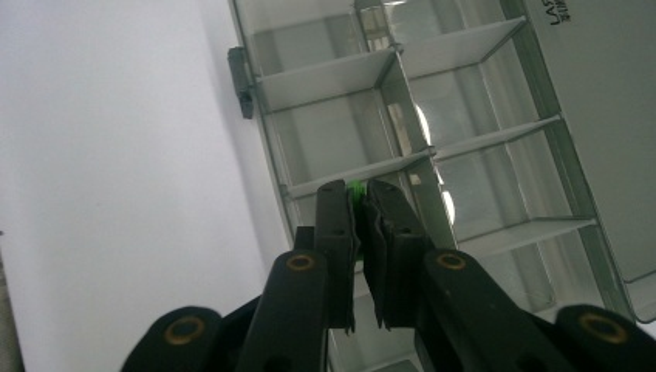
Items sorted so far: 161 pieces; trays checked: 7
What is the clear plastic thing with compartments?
Box
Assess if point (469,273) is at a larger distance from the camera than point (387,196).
No.
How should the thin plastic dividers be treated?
Avoid pressing hard on them, since they could crack or bend.
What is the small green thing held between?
Jaws
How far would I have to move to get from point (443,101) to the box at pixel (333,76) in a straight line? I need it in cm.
Around 7.0 centimetres.
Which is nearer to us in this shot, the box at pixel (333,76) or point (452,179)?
Pretty sure it's the box at pixel (333,76).
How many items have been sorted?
161 pieces
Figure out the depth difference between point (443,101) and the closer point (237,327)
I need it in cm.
Around 12.7 centimetres, I think.
